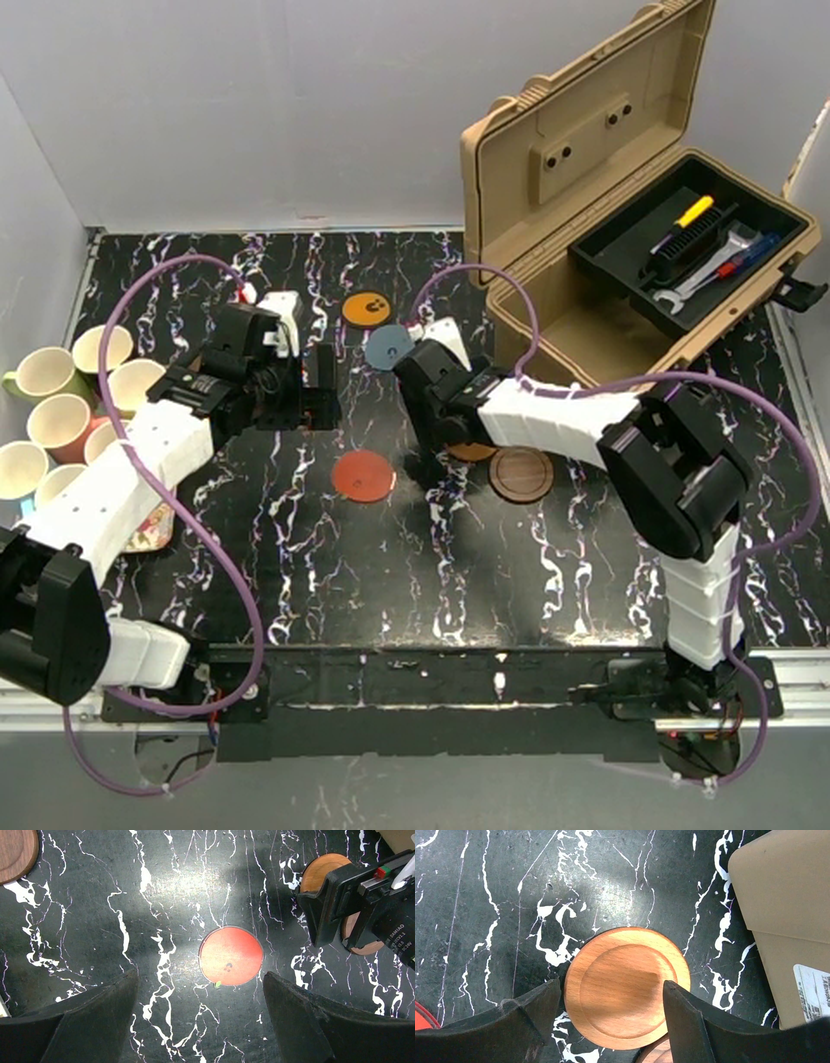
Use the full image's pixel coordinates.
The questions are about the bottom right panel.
- What's the horizontal offset of the orange-brown wooden disc seen at (627,987) from the tool tip in this view in millimeters?
- Right by 12 millimetres
